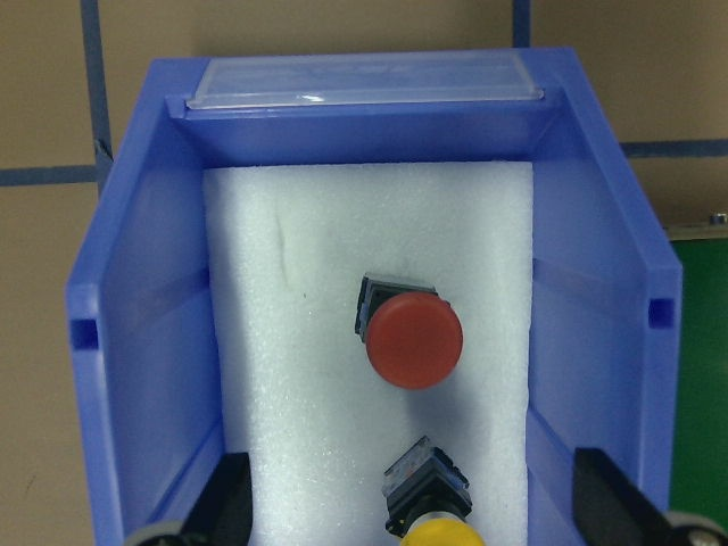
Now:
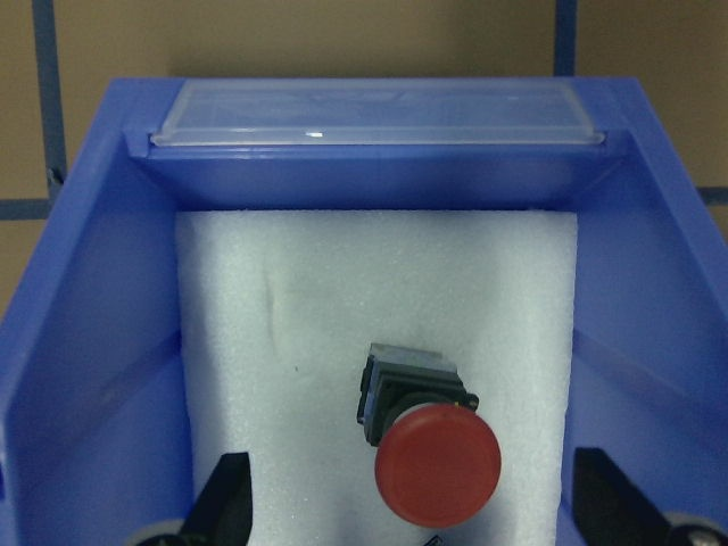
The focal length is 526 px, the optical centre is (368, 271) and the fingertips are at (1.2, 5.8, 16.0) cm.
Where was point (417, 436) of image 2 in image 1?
[396, 314]
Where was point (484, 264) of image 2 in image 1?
[456, 206]
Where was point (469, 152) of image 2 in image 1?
[437, 107]
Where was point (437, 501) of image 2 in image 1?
[412, 364]
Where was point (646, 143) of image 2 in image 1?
[575, 97]
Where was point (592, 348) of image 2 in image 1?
[547, 269]
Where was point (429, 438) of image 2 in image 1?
[406, 316]
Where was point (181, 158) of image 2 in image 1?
[210, 119]
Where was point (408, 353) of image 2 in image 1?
[396, 278]
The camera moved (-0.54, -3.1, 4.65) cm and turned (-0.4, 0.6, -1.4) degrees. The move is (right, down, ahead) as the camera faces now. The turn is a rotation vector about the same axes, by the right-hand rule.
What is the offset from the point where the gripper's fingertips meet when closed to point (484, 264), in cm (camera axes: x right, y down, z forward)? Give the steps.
In image 1: (456, 206)
Lens distortion: small
With the camera's turn undone = (456, 206) rotated by (0.4, -0.6, 1.4) degrees = (452, 204)
Shift in y = 204 − 264 = -60 px
Pixels from centre = 204 − 271 = -67 px
Depth = (focal length × move down − pixels from centre × move ahead) / shift = (526 × (-3.1) − (-67) × 4.65) / (-60) = (-1630.6 − (-311.55)) / (-60) = -1319.05 / (-60) = 22.0 cm
Right of the camera = (x − centre x) × depth / focal length = (484 − 368) × 22.0 / 526 = 4.9 cm
Down from the camera = (y − centre y) × depth / focal length = (264 − 271) × 22.0 / 526 = -0.3 cm
Offset = (right, down, depth) − fingertips = (4.9, -0.3, 22.0) − (1.2, 5.8, 16.0) = (3.7, -6.1, 6.0) cm
Would the fingertips close on that exact spot? no
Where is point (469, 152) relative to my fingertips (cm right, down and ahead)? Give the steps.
In image 1: (437, 107)
Lens distortion: small
With the camera's turn undone = (437, 107) rotated by (0.4, -0.6, 1.4) degrees = (436, 105)
Shift in y = 105 − 152 = -47 px
Pixels from centre = 105 − 271 = -166 px
Depth = (focal length × move down − pixels from centre × move ahead) / shift = (526 × (-3.1) − (-166) × 4.65) / (-47) = (-1630.6 − (-771.9)) / (-47) = -858.7 / (-47) = 18.3 cm
Right of the camera = (x − centre x) × depth / focal length = (469 − 368) × 18.3 / 526 = 3.5 cm
Down from the camera = (y − centre y) × depth / focal length = (152 − 271) × 18.3 / 526 = -4.1 cm
Offset = (right, down, depth) − fingertips = (3.5, -4.1, 18.3) − (1.2, 5.8, 16.0) = (2.3, -9.9, 2.3) cm
Would the fingertips close on that exact spot? no
